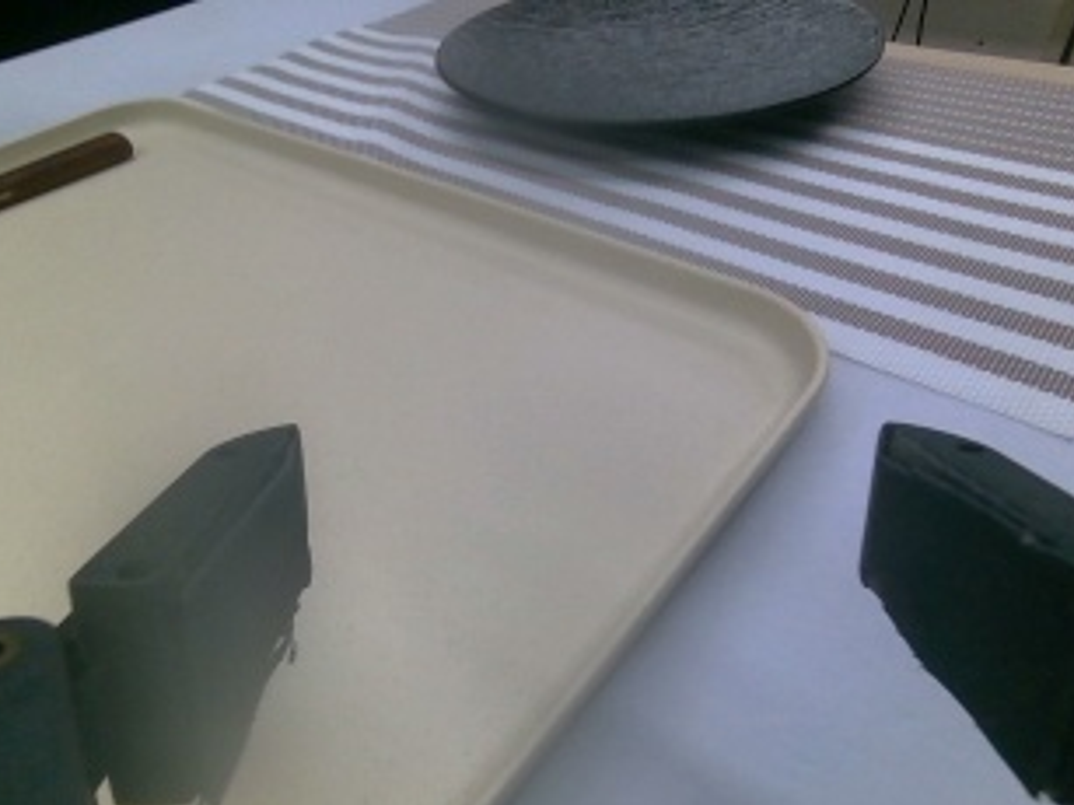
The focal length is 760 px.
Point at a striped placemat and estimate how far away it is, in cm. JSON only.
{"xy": [953, 204], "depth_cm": 26.8}
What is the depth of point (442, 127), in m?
0.36
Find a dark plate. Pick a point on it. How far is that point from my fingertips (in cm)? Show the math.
Where the fingertips would meet: at (576, 463), depth ≈ 11.2 cm
Dark plate: at (585, 61), depth ≈ 38.5 cm
Forward = object depth − fingertip depth = 38.5 − 11.2 = 27.3 cm
Right of the fingertips ≈ 2.6 cm
Down from the fingertips ≈ -18.8 cm
Straight-line distance = √(forward² + right² + down²) = √(27.3² + 2.6² + (-18.8)²) = 33.2 cm
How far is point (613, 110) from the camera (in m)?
0.33
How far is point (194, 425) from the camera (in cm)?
20.8
